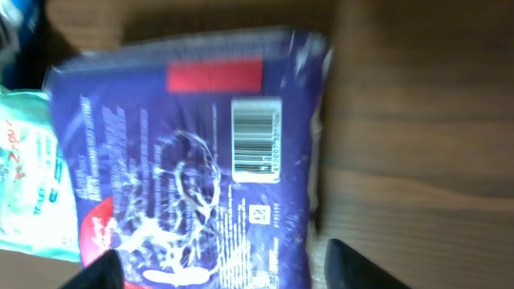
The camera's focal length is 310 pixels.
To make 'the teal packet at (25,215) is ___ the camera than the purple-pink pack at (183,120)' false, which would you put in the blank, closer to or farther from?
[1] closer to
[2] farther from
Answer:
[1]
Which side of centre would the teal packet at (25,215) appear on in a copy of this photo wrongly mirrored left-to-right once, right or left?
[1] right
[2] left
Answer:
[1]
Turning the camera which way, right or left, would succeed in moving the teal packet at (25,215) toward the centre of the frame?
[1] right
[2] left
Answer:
[2]
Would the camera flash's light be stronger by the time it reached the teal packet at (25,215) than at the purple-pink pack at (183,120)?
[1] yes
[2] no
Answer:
[2]
